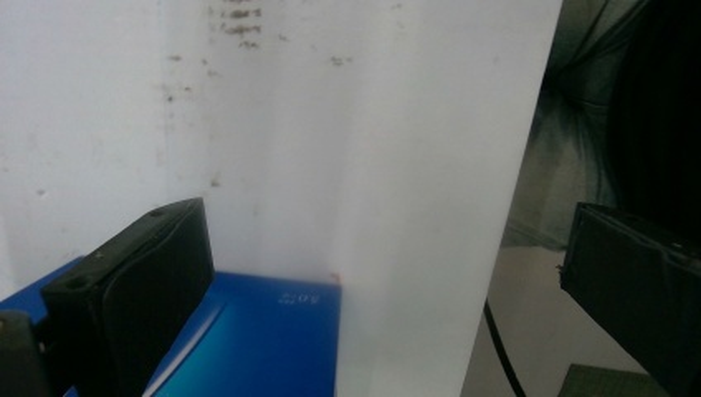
Distance from camera: which is greater, the spot at pixel (273, 96) or the spot at pixel (513, 361)?
1. the spot at pixel (273, 96) 2. the spot at pixel (513, 361)
2. the spot at pixel (513, 361)
Distance of the blue box at (265, 339) from camera < 20 cm?
1. No 2. Yes
1. No
As seen in the photo, which lies farther from the camera: the spot at pixel (643, 196) or the spot at pixel (139, 40)?
1. the spot at pixel (139, 40) 2. the spot at pixel (643, 196)
2. the spot at pixel (643, 196)
I want to know how far the spot at pixel (548, 126) is from the camera.
1. 20.9 cm 2. 10.0 cm 3. 4.8 cm 4. 43.8 cm
4. 43.8 cm
How far does the camera sit from the spot at pixel (529, 354)?
1. 118.1 cm 2. 409.8 cm 3. 220.0 cm 4. 63.4 cm
1. 118.1 cm
What's the camera depth reading for the spot at pixel (45, 96)?
1. 113.0 cm 2. 28.7 cm 3. 57.0 cm
2. 28.7 cm
Please compute the straight-line distance between the spot at pixel (139, 40) and the blue box at (265, 339).
1. 96.5 cm 2. 38.7 cm 3. 61.1 cm 4. 24.5 cm
4. 24.5 cm
